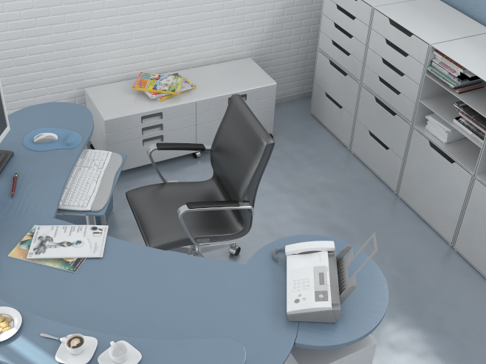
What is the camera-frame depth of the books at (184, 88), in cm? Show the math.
Edges: (156, 98), (193, 83)
True span across the line of sight ≈ 27.6 cm
Apparent span = √((193 - 156)² + (98 - 83)²) = 40 px
Focal length ≈ 650 px
Distance = focal length × true span / apparent span = 650 × 27.6 / 40 = 448.5 cm
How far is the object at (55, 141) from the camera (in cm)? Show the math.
Edges: (23, 141), (81, 136)
True span across the line of sight ≈ 30.4 cm
Apparent span = √((81 - 23)² + (141 - 136)²) = 58 px
Distance = focal length × true span / apparent span = 650 × 30.4 / 58 = 340.7 cm
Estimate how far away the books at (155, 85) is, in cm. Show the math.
Edges: (136, 79), (181, 85)
True span across the line of sight ≈ 30.3 cm
Apparent span = √((181 - 136)² + (85 - 79)²) = 45 px
Distance = focal length × true span / apparent span = 650 × 30.3 / 45 = 437.7 cm
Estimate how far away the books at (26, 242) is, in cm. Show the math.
Edges: (24, 236), (76, 271)
True span across the line of sight ≈ 26.3 cm
Apparent span = √((76 - 24)² + (271 - 236)²) = 63 px
Distance = focal length × true span / apparent span = 650 × 26.3 / 63 = 271.3 cm
